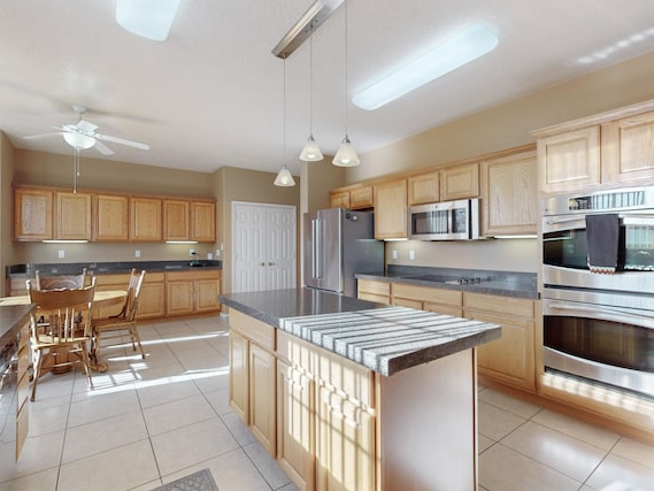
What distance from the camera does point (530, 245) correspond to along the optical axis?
118 inches

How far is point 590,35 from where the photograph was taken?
2.18 metres

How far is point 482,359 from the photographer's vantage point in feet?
9.31

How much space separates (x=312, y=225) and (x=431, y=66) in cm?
258

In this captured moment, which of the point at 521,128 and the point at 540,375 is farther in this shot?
the point at 521,128

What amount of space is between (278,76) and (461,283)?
2.47 metres

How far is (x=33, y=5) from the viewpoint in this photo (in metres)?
1.92

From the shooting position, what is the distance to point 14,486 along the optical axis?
5.50ft

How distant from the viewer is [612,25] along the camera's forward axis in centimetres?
209

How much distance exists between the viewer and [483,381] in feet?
9.61

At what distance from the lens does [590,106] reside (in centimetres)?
263

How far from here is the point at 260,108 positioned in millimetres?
3360

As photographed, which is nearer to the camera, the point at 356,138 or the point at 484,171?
the point at 484,171

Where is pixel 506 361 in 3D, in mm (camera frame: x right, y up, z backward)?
(1498, -970, -2667)

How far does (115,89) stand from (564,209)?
12.8 ft

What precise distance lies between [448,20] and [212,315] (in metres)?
5.48

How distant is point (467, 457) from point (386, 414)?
0.58 meters

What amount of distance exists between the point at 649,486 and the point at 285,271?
5494 millimetres

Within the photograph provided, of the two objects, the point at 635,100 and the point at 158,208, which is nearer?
the point at 635,100

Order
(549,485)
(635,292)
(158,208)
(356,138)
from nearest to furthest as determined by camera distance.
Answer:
(549,485) < (635,292) < (356,138) < (158,208)

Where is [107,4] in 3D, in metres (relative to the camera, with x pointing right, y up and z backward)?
(-1.30, 1.43, -1.91)

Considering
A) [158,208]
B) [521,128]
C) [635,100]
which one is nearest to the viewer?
[635,100]

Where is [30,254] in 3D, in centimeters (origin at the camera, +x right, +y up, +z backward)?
(-447, -14, -486)
